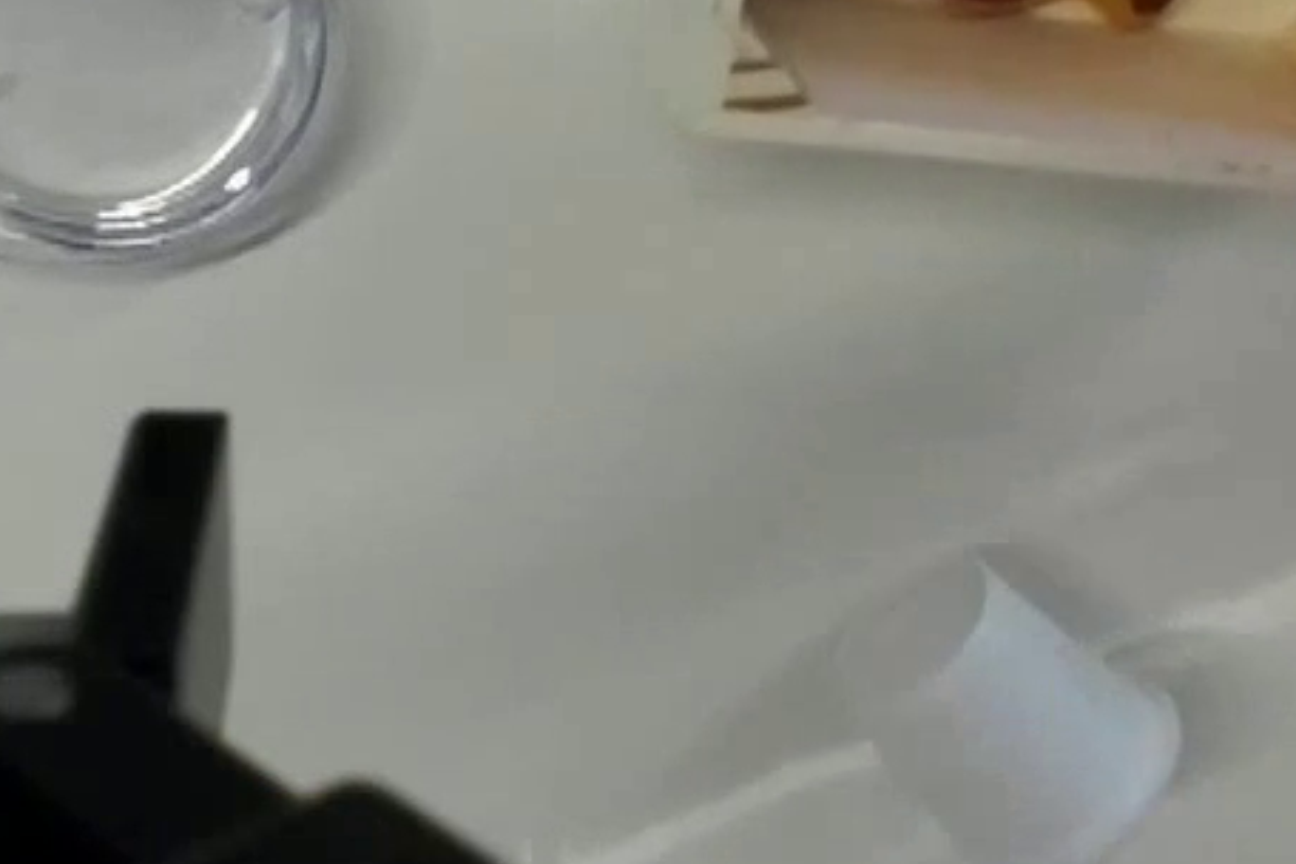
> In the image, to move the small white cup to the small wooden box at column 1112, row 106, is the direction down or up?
up
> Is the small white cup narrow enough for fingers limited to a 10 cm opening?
yes
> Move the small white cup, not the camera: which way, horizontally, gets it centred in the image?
left
